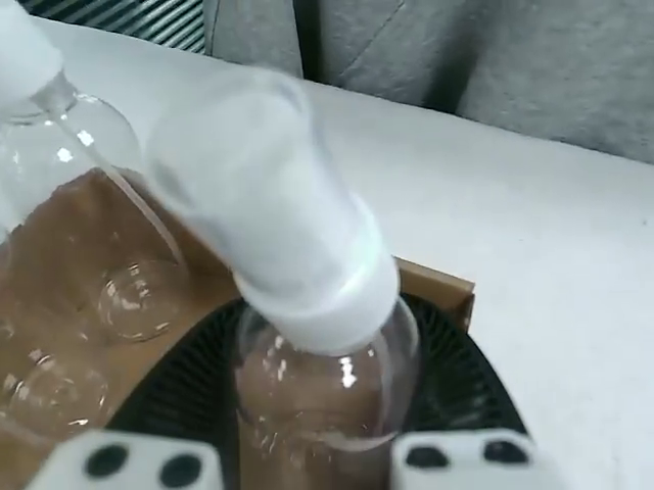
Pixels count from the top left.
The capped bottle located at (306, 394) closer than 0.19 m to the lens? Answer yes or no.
yes
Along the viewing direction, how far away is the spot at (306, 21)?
0.282 m
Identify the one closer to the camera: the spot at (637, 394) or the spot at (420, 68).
the spot at (637, 394)
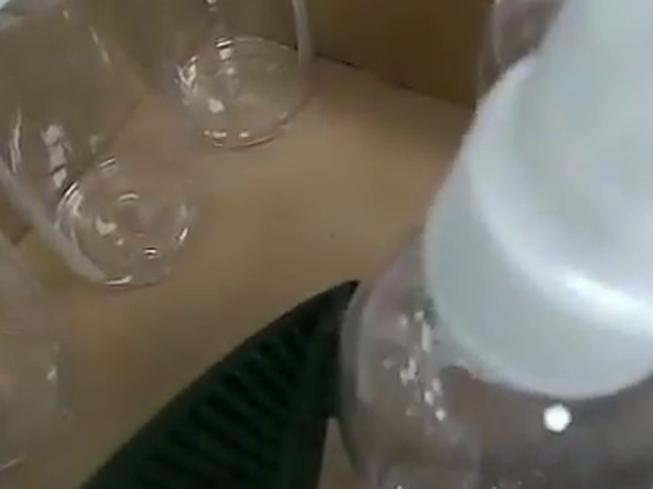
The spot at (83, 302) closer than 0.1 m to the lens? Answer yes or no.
no
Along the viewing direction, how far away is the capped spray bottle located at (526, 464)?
0.099 m
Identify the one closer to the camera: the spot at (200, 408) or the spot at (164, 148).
the spot at (200, 408)
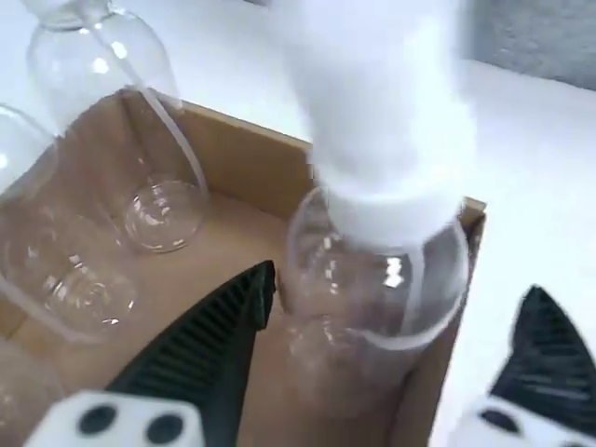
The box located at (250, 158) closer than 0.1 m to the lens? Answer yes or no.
no
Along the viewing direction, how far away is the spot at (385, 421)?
0.151 m
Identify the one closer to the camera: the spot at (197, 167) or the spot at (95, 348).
the spot at (95, 348)
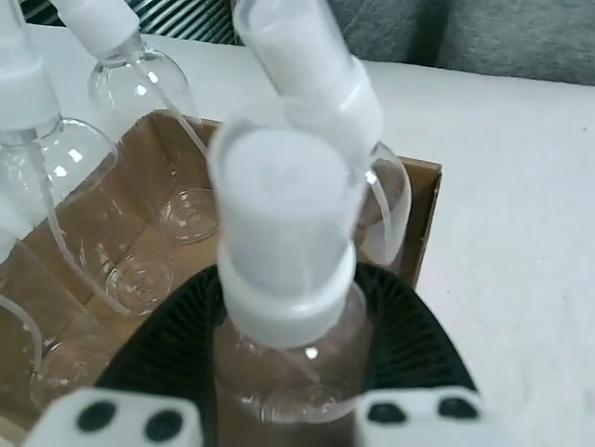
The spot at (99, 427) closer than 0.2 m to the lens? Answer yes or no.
yes
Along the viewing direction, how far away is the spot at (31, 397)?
0.172 m
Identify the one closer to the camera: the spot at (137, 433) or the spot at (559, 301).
the spot at (137, 433)
